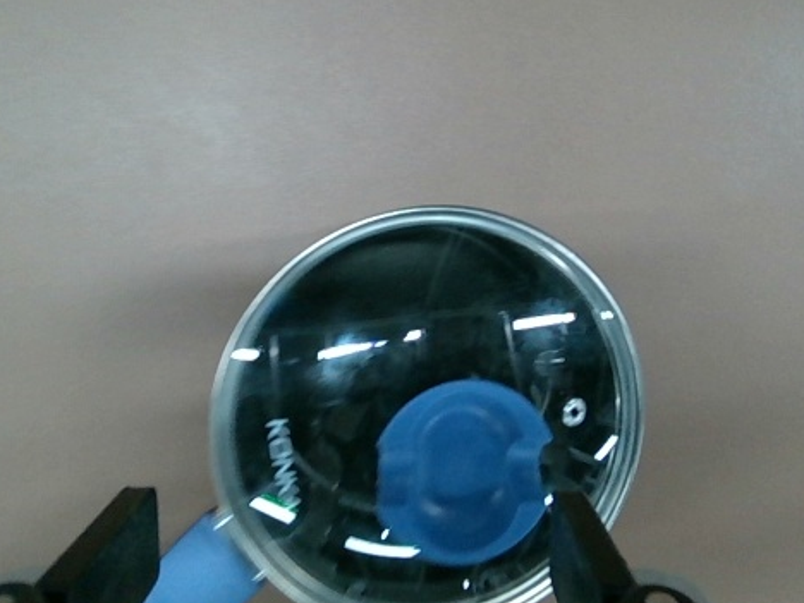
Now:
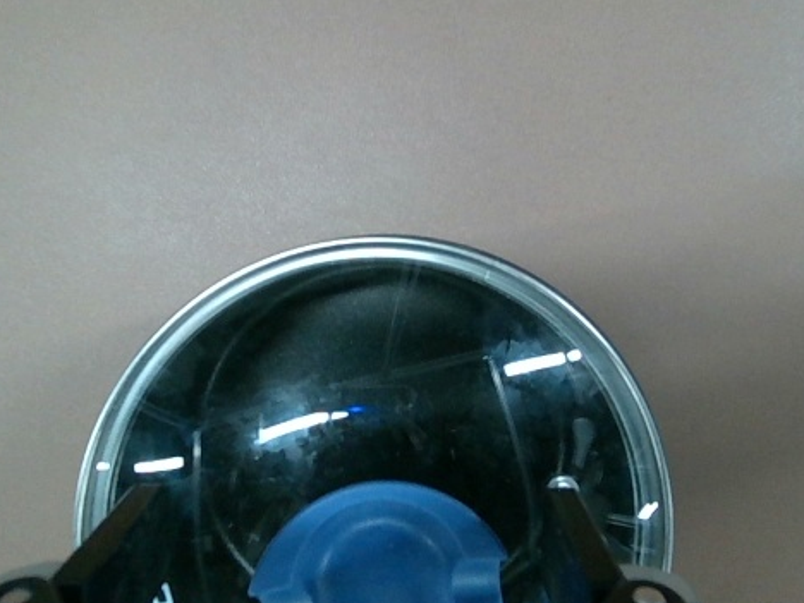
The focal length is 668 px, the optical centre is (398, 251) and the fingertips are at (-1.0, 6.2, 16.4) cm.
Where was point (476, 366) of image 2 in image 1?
[492, 318]
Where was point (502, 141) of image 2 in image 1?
[542, 140]
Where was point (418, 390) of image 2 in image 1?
[446, 331]
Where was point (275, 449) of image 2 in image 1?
[349, 361]
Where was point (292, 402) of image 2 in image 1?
[359, 327]
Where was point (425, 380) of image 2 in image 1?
[452, 323]
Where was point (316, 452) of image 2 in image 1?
[376, 367]
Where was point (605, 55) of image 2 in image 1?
[633, 80]
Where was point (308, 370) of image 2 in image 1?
[370, 303]
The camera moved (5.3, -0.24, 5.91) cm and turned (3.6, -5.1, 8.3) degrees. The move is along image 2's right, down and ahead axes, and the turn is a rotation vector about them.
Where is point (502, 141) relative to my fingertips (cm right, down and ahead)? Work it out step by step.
Same point in image 1: (542, 140)
Lens distortion: small
Without the rotation = (542, 140) rotated by (-3.6, 5.1, -8.3) degrees = (589, 156)
Disparity in x = 589 − 502 = 87 px
Pixels from centre = 589 − 398 = 191 px
Depth = (focal length × move right − pixels from centre × move ahead) / disparity = (668 × 5.3 − 191 × 5.91) / 87 = (3540.4 − 1128.81) / 87 = 2411.59 / 87 = 27.7 cm
Right of the camera = (x − centre x) × depth / focal length = (502 − 398) × 27.7 / 668 = 4.3 cm
Down from the camera = (y − centre y) × depth / focal length = (141 − 251) × 27.7 / 668 = -4.6 cm
From the fingertips = (right, down, depth) − fingertips = (4.3, -4.6, 27.7) − (-1.0, 6.2, 16.4) = (5.3, -10.8, 11.3) cm
Would the fingertips close on that exact spot? no
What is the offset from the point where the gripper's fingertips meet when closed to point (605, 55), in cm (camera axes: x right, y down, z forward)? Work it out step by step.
Same point in image 1: (633, 80)
Lens distortion: small
Without the rotation = (633, 80) rotated by (-3.6, 5.1, -8.3) degrees = (673, 82)
Disparity in x = 673 − 605 = 68 px
Pixels from centre = 673 − 398 = 275 px
Depth = (focal length × move right − pixels from centre × move ahead) / disparity = (668 × 5.3 − 275 × 5.91) / 68 = (3540.4 − 1625.25) / 68 = 1915.15 / 68 = 28.2 cm
Right of the camera = (x − centre x) × depth / focal length = (605 − 398) × 28.2 / 668 = 8.7 cm
Down from the camera = (y − centre y) × depth / focal length = (55 − 251) × 28.2 / 668 = -8.3 cm
From the fingertips = (right, down, depth) − fingertips = (8.7, -8.3, 28.2) − (-1.0, 6.2, 16.4) = (9.7, -14.5, 11.8) cm
Would the fingertips close on that exact spot? no
